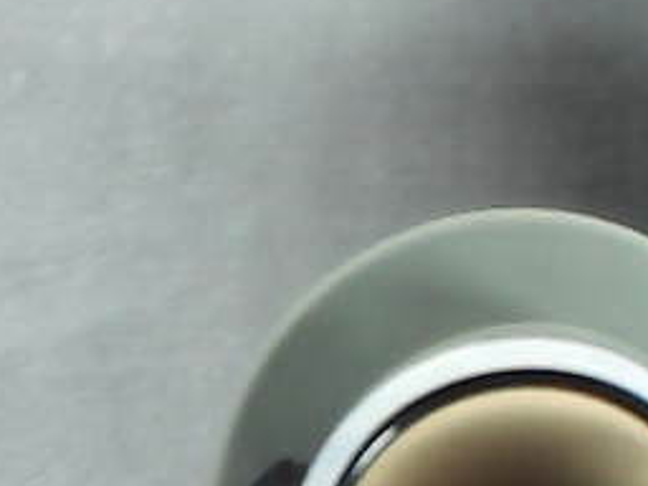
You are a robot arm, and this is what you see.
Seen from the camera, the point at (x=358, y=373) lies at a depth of 127 millimetres.
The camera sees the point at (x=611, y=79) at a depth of 436 millimetres.
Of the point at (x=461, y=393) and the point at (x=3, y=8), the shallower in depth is the point at (x=461, y=393).
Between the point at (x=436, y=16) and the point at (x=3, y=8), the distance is 174 millimetres.
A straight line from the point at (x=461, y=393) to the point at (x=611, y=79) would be 356 millimetres long.
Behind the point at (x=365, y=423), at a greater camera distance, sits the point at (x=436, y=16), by 352 millimetres.
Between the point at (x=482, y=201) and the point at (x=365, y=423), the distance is 338 millimetres.
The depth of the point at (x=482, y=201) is 437 millimetres.
